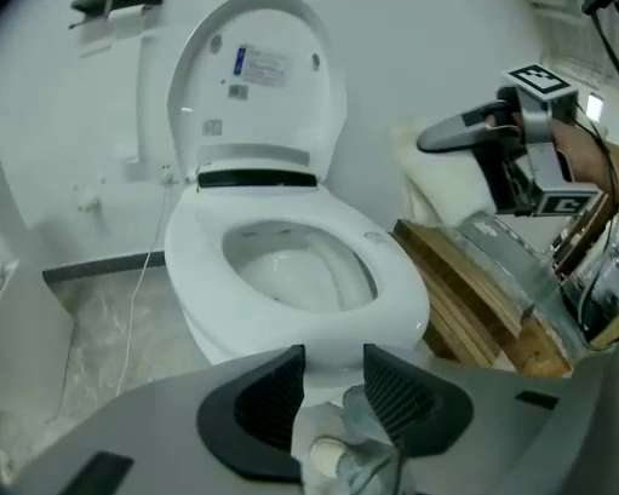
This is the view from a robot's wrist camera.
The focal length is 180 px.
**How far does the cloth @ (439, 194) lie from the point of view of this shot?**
15.0 cm

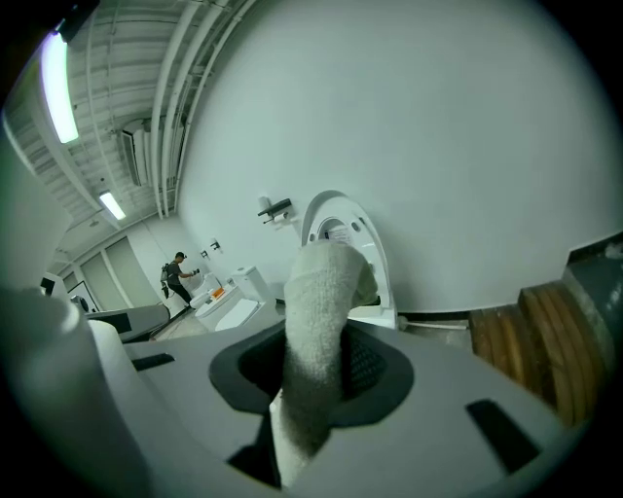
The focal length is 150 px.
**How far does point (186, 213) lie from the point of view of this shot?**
262.6 cm

